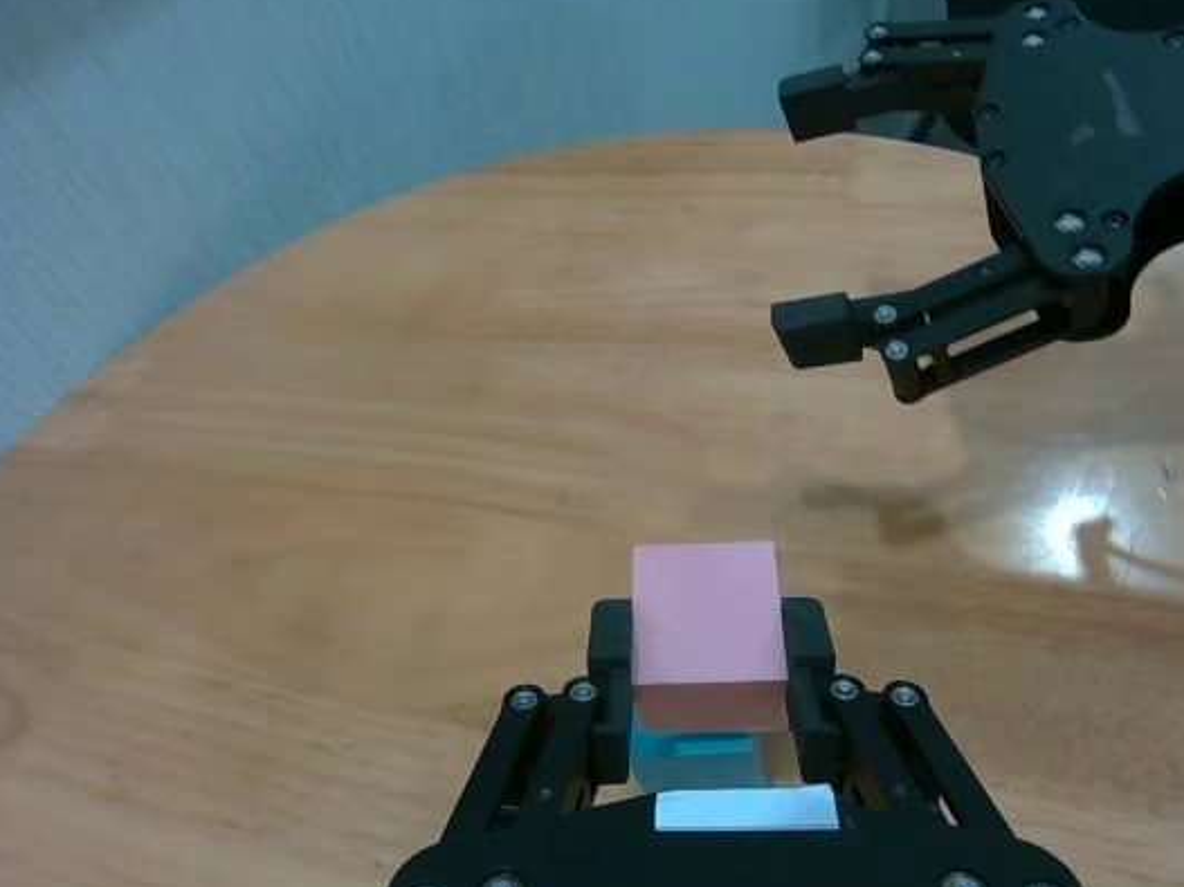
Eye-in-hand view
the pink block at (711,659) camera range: 17.0 cm
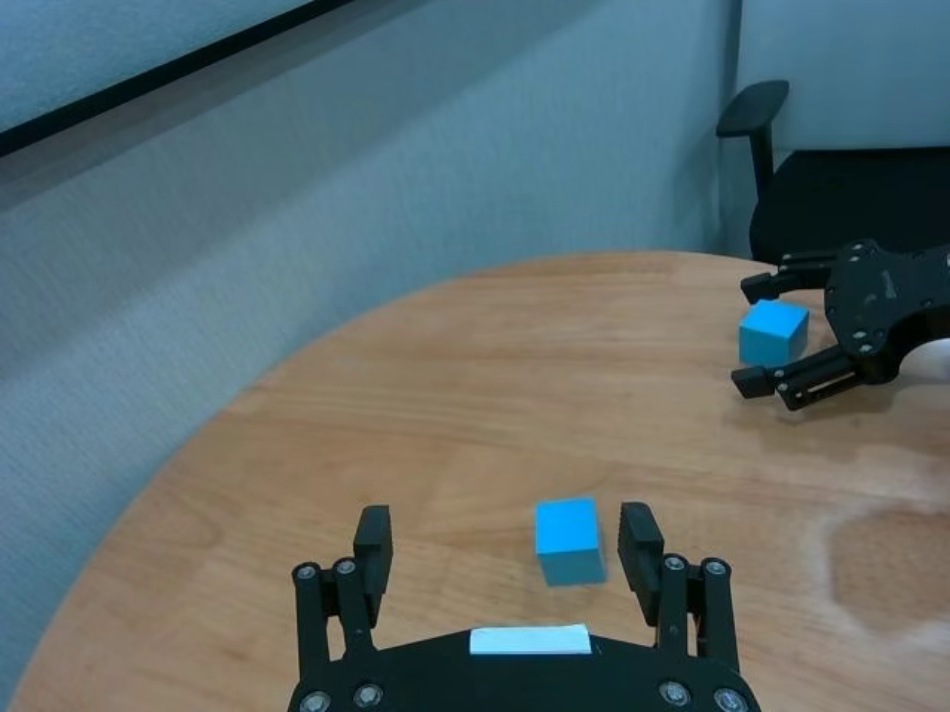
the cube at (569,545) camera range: 27.7 cm
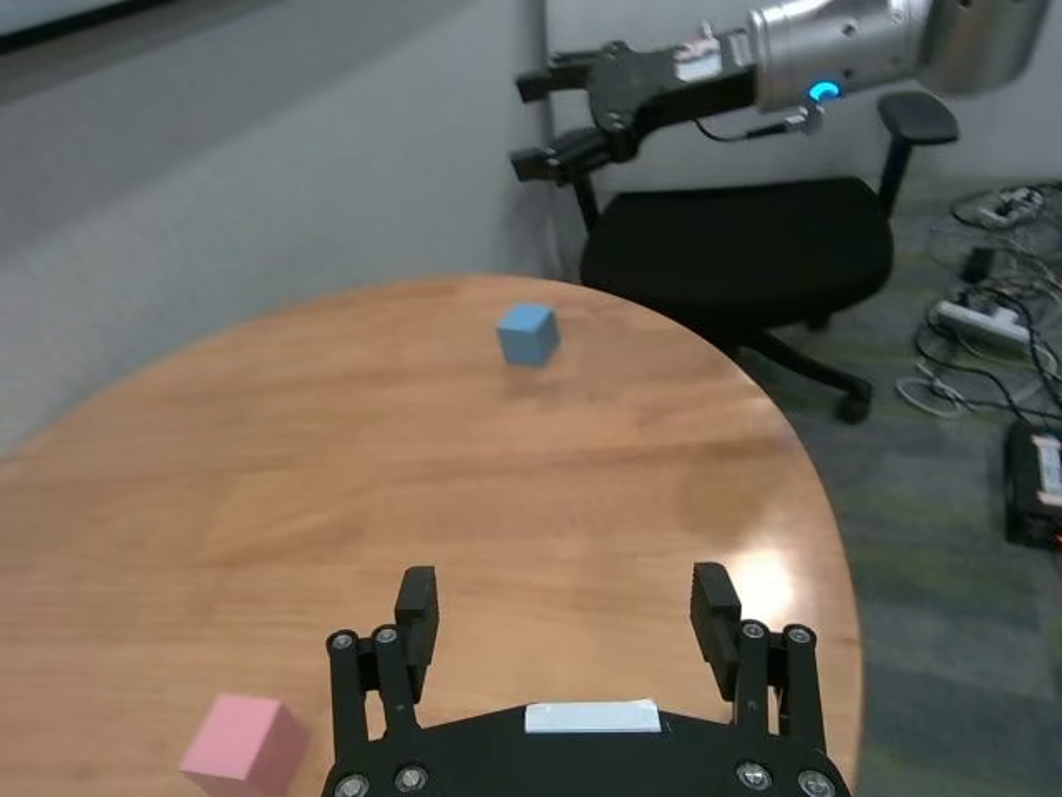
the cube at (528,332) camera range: 42.9 cm
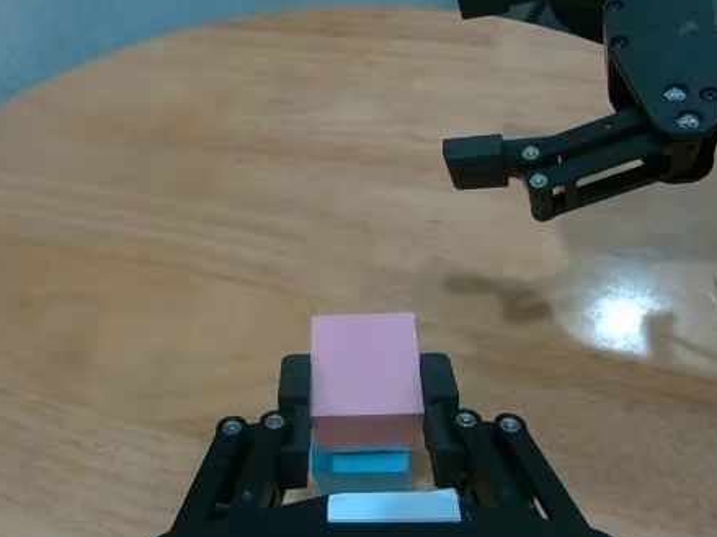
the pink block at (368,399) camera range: 17.0 cm
